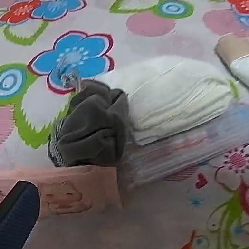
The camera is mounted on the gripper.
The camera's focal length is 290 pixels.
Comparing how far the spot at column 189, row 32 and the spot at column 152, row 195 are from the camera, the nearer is the spot at column 152, row 195.
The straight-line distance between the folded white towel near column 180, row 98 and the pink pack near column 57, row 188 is 9.0 cm.
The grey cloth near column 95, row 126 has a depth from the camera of 15.4 cm.
